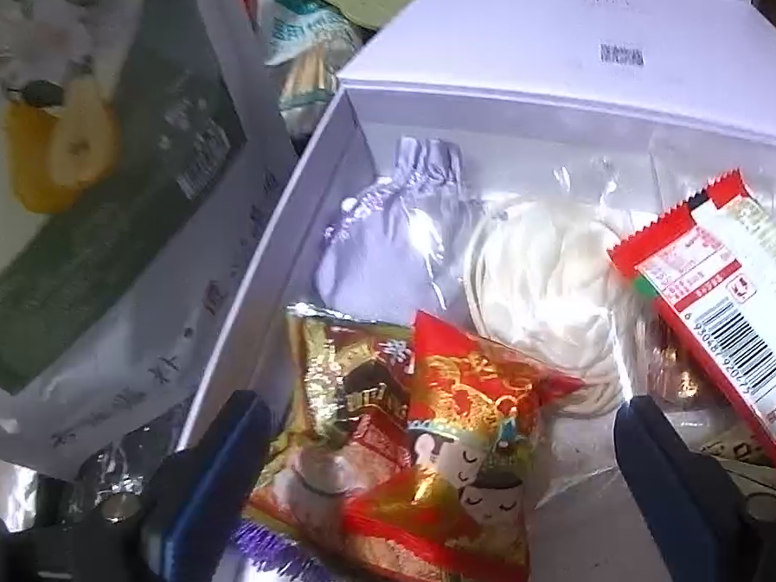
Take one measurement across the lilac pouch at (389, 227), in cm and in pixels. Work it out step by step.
True span ≈ 4.9 cm
Edge pixels: (335, 221), (468, 238)
Span in pixels = √((468 - 335)² + (238 - 221)²) = 134 px
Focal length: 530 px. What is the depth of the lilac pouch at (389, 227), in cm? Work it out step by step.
Distance = focal length · true span / span in pixels = 530 · 4.9 / 134 = 19.4 cm
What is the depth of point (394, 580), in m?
0.13
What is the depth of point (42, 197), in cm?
11.6
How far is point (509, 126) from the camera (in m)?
0.20
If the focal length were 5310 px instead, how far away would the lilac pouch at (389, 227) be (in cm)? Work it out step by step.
Distance = focal length · true span / span in pixels = 5310 · 4.9 / 134 = 194.2 cm
